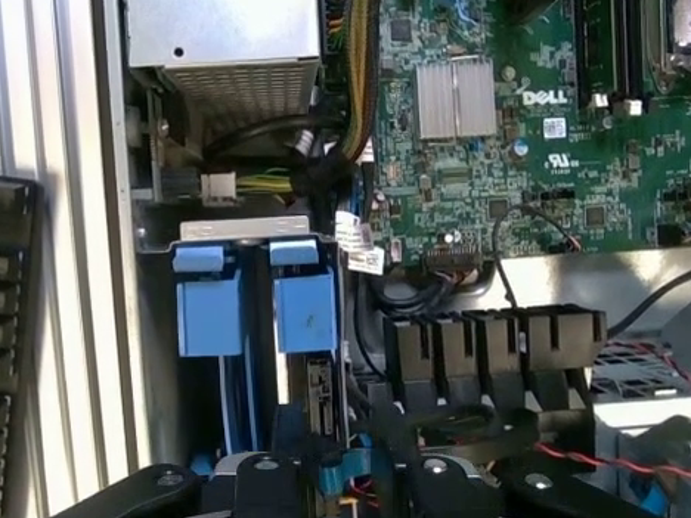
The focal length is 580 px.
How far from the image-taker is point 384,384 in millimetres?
270

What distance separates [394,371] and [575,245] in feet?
0.444

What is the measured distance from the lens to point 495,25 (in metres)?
0.343

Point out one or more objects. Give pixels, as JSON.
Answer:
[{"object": "disk", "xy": [332, 474]}]

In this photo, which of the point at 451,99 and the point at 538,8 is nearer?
the point at 538,8

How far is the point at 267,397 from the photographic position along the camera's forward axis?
244 millimetres

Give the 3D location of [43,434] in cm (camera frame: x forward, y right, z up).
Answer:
(35.5, -19.2, -11.2)

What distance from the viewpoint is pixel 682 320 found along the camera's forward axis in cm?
32.3

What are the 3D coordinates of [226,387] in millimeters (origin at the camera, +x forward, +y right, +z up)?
(228, -47, -51)

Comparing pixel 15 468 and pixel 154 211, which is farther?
pixel 15 468

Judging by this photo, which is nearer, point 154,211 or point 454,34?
point 154,211

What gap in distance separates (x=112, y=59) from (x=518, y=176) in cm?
24.8

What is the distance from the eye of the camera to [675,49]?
35.4 cm

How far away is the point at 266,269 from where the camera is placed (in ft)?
0.759

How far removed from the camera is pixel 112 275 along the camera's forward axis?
351 mm

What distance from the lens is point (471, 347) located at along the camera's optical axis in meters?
0.277

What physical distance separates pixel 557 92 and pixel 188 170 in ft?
0.784

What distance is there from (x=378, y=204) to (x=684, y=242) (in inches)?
7.34
